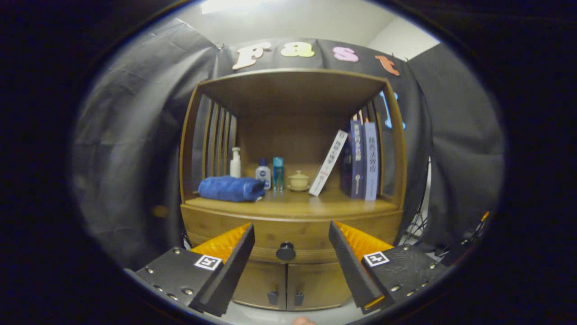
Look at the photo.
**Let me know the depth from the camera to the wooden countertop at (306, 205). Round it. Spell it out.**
eighteen inches

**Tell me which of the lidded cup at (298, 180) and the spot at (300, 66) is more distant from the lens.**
the spot at (300, 66)

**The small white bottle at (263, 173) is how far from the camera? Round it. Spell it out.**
thirty inches

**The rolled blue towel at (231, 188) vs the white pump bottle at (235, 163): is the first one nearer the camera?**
yes

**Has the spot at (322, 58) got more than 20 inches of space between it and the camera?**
yes

